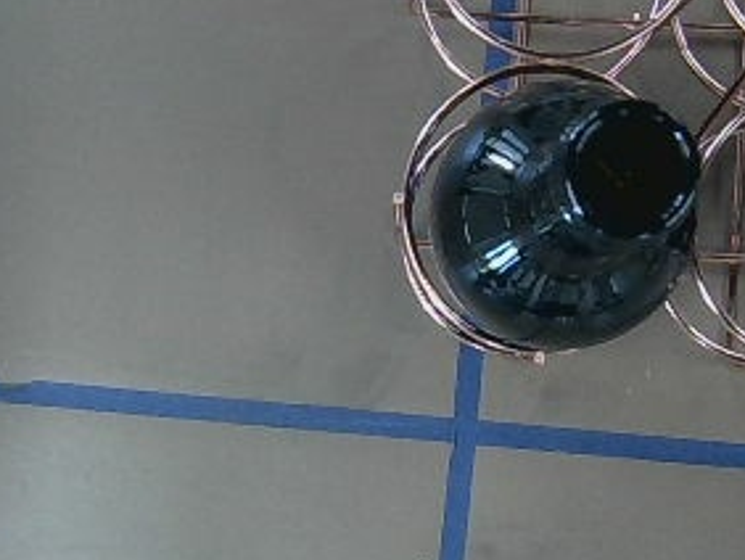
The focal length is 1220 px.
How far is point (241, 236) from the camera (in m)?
0.484
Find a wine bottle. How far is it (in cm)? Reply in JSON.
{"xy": [564, 191], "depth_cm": 23.1}
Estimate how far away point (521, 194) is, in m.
0.296
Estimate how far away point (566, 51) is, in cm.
47.7
